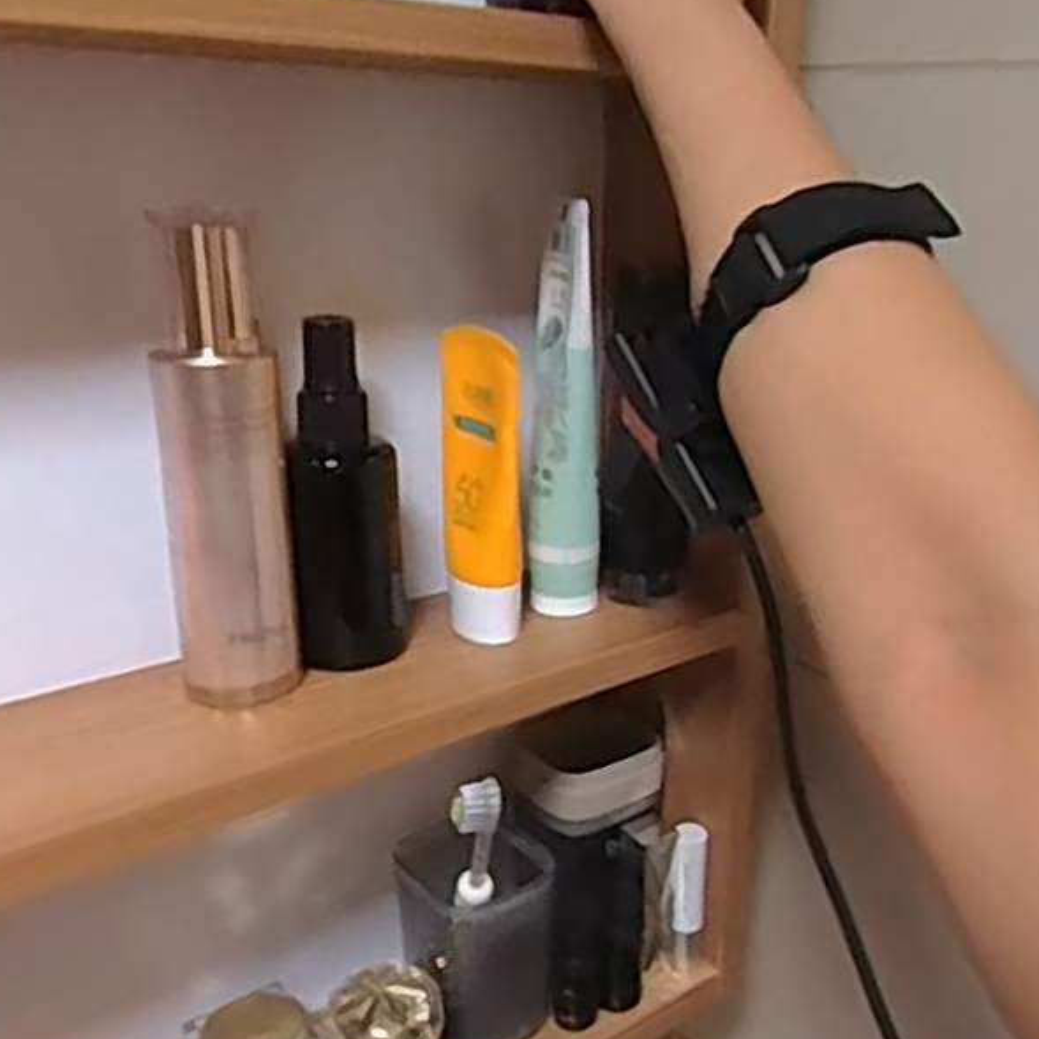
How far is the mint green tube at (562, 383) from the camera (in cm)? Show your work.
Opposite edges: (564, 206), (564, 618)
Physical span ≈ 17.7 cm
Span in the image = 618 - 206 = 412 px
Focal length ≈ 1180 px
Distance = focal length * physical span / span in the image = 1180 * 17.7 / 412 = 50.7 cm
